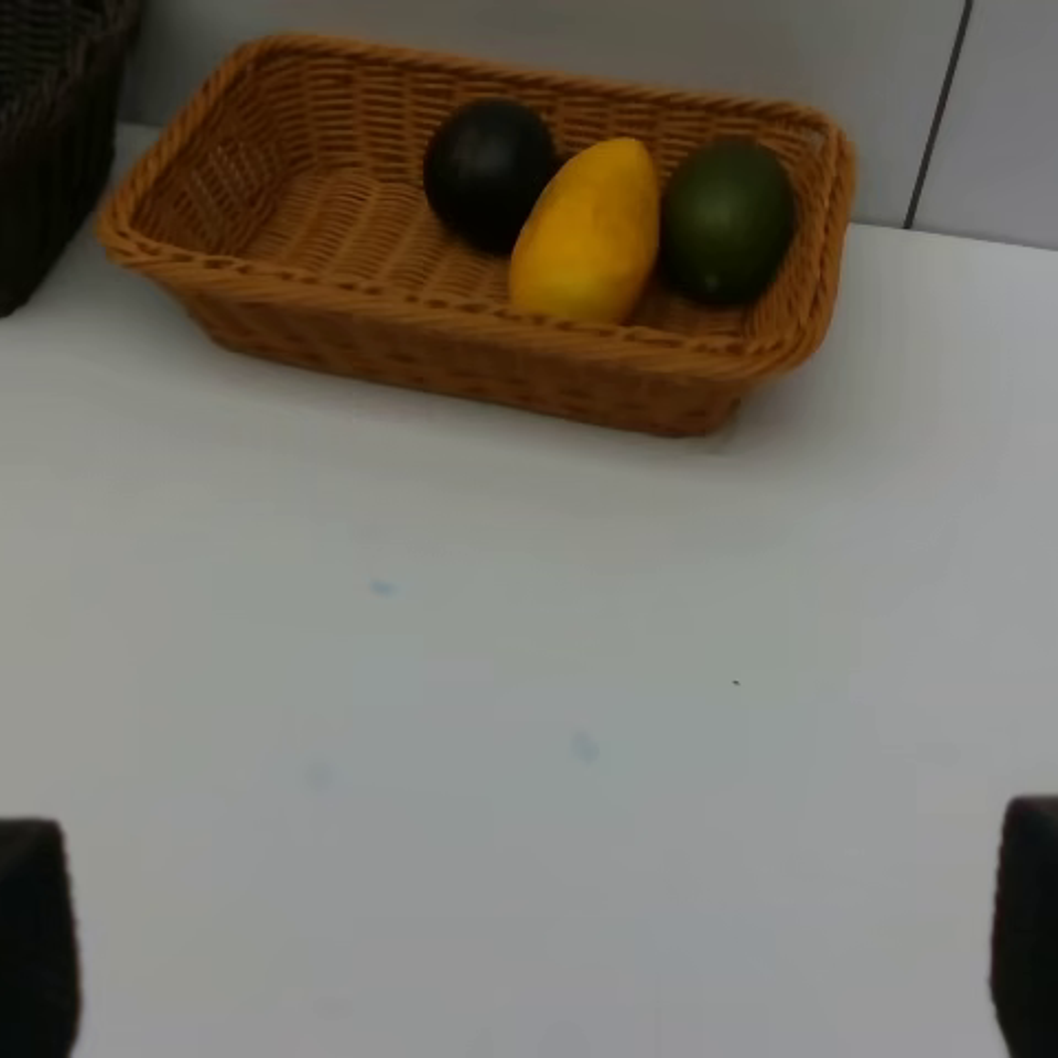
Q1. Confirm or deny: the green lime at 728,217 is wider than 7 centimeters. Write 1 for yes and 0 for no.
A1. 0

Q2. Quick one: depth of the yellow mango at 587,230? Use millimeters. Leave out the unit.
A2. 553

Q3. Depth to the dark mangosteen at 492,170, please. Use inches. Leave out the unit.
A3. 23.6

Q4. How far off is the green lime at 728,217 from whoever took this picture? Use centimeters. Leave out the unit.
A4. 57.5

